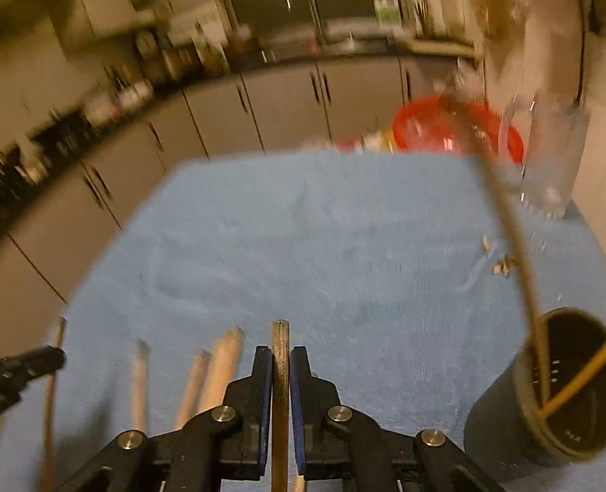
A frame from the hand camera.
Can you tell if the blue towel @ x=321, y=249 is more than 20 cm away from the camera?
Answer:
yep
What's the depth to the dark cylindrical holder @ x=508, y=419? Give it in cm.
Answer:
about 10.1 cm
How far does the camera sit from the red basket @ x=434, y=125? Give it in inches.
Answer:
about 22.3 in
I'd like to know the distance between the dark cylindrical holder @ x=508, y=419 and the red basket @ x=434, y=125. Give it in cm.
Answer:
about 60.3 cm
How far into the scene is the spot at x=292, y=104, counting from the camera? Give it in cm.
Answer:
about 134.8 cm
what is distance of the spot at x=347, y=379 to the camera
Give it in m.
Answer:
about 0.208 m
